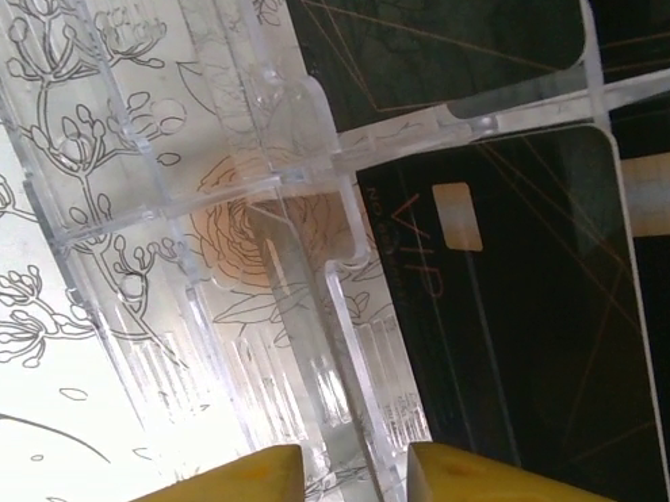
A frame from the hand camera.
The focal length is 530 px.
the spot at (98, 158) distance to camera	5.2 inches
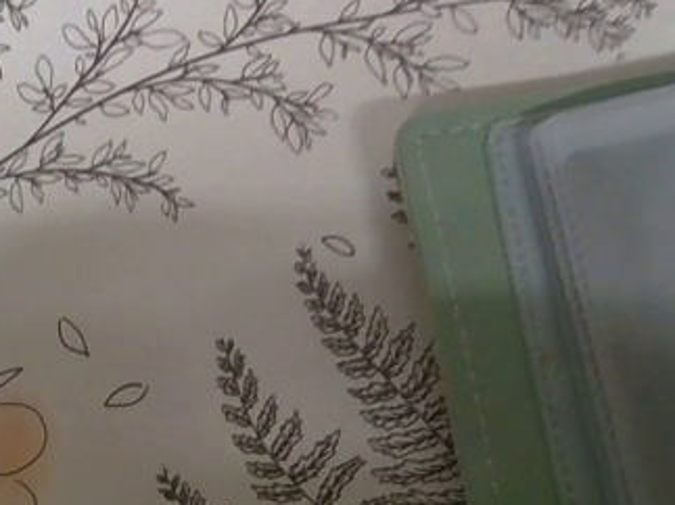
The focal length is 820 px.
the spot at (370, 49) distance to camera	5.0 inches
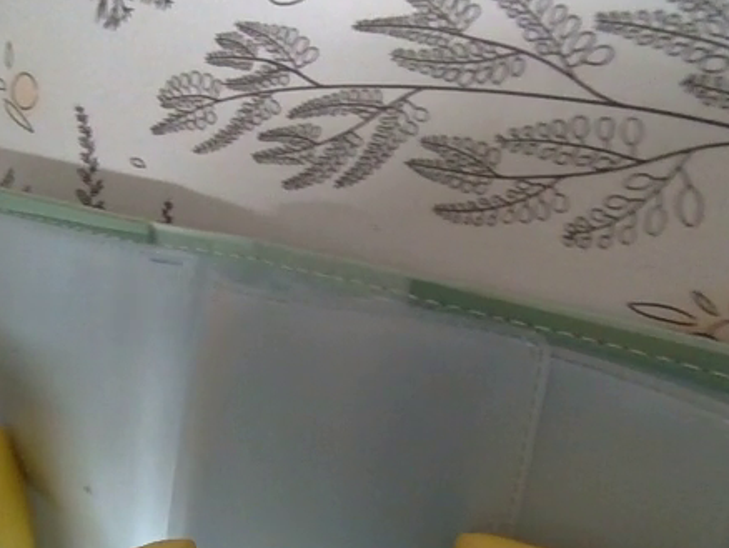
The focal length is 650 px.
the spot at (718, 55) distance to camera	3.2 inches
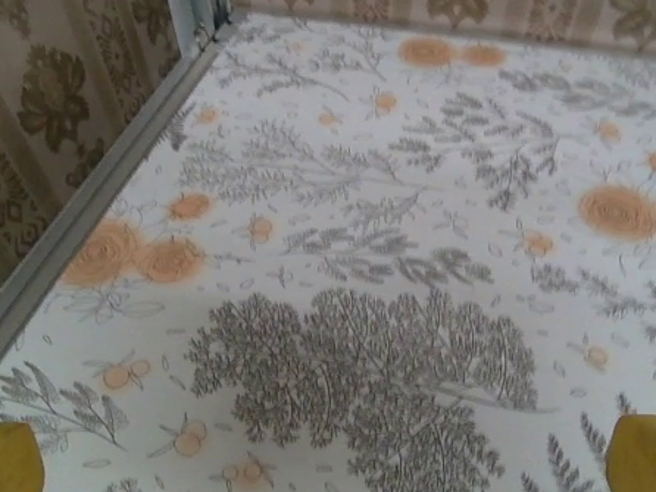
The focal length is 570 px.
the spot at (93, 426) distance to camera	9.7 inches
